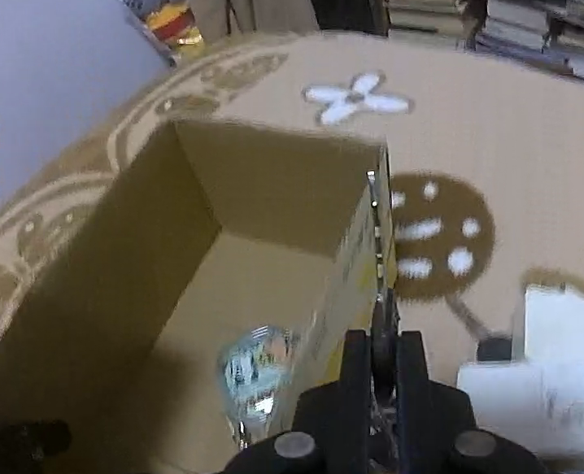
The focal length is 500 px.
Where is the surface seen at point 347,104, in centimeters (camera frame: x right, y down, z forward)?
(5.1, -12.5, 46.0)

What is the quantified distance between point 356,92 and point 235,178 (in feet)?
0.70

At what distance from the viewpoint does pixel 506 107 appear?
1.347ft

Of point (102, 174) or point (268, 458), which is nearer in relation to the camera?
point (268, 458)

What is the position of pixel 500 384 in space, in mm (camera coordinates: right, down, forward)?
(102, 76, 228)

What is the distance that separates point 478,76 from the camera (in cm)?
45.6

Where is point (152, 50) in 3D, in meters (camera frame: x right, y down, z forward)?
(-0.413, -0.522, 1.329)

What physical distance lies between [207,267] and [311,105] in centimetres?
20.4

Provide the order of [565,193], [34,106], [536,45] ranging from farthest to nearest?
1. [34,106]
2. [536,45]
3. [565,193]

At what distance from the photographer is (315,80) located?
1.663 feet

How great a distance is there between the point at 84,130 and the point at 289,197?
1167 millimetres

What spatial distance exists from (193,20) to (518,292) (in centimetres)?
114.2

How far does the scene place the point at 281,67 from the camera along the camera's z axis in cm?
54.8

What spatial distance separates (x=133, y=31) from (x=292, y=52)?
2.893ft

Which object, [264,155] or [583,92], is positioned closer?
[264,155]

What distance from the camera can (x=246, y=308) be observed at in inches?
12.88

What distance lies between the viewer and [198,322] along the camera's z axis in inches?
12.94

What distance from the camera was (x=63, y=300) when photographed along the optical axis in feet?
0.82

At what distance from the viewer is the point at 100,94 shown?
1.28 metres

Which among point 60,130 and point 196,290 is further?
point 60,130

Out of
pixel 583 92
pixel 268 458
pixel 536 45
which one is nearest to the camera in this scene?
pixel 268 458

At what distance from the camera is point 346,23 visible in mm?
1250

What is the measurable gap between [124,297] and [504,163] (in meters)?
0.29
